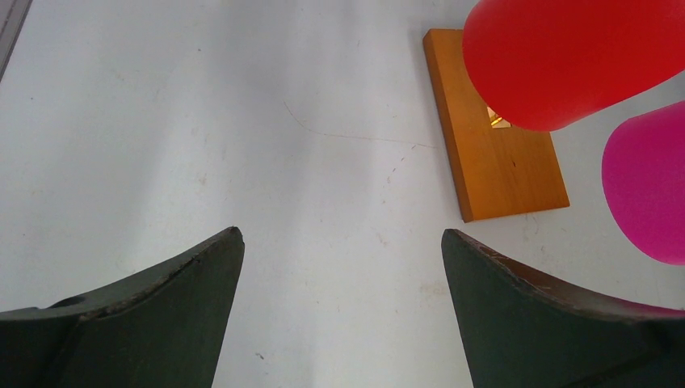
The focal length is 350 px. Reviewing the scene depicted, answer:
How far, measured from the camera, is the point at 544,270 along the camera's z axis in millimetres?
362

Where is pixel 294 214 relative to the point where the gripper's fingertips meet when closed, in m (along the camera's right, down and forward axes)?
(-0.043, 0.000, 0.166)

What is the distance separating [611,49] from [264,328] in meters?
0.284

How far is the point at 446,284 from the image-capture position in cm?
33.4

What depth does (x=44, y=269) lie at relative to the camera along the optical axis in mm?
262

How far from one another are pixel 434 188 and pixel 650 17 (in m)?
0.246

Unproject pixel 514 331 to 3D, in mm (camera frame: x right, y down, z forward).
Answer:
(42, 34, 86)

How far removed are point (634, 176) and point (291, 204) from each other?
0.242m

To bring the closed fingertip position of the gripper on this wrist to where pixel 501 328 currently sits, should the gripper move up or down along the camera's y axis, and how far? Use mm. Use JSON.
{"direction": "down", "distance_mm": 19}

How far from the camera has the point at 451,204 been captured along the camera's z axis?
0.353m

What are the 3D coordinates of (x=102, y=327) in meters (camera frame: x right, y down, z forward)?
(-0.045, 0.025, 0.064)

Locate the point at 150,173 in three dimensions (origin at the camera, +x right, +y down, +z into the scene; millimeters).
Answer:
(-166, -18, 295)

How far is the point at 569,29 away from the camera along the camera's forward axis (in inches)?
5.06

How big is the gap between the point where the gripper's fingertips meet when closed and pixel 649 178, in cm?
15.0

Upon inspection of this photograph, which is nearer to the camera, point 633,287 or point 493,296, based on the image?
point 493,296

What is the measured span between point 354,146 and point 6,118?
0.291m

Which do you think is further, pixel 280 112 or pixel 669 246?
pixel 280 112

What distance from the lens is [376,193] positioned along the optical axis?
0.338 metres

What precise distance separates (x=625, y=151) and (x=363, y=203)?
0.667 ft

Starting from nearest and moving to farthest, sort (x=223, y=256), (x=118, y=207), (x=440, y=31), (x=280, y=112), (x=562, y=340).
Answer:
(x=562, y=340)
(x=223, y=256)
(x=118, y=207)
(x=280, y=112)
(x=440, y=31)

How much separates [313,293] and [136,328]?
23.8 cm

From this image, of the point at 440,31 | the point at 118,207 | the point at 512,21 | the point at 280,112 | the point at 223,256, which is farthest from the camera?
the point at 440,31

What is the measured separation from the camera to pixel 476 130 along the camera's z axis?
356mm

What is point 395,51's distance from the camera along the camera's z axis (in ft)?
1.244

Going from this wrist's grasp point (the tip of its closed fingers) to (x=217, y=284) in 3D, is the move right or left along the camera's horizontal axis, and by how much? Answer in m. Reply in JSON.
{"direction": "left", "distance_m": 0.042}

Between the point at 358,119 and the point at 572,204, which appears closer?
the point at 358,119

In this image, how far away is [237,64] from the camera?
0.334m
